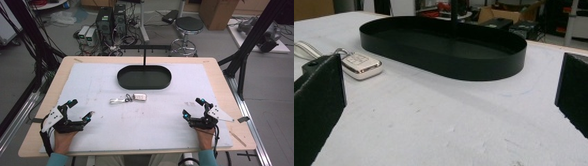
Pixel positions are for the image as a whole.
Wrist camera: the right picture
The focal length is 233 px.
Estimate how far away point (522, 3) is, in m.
3.19
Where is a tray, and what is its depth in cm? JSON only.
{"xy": [442, 46], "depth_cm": 40.6}
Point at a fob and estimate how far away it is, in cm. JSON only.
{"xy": [359, 64], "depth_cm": 30.2}
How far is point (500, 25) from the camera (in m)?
1.78
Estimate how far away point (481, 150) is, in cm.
17.9
